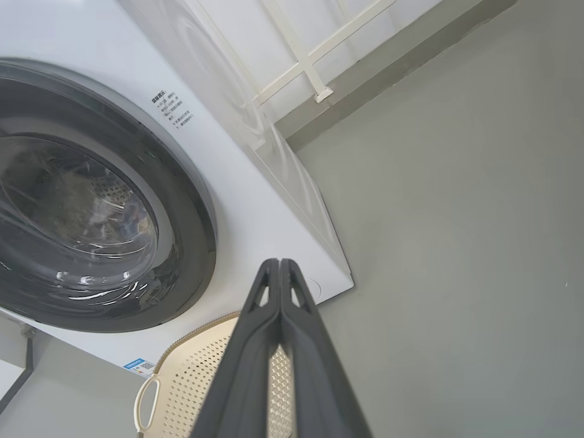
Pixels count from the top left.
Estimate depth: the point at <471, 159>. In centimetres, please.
64.9 centimetres

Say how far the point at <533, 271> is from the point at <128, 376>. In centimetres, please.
100.1 centimetres

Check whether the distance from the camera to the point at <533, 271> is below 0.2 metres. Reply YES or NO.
NO

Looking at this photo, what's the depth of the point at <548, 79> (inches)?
26.3 inches

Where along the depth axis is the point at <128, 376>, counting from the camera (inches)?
33.0 inches

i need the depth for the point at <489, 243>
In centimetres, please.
50.2 centimetres

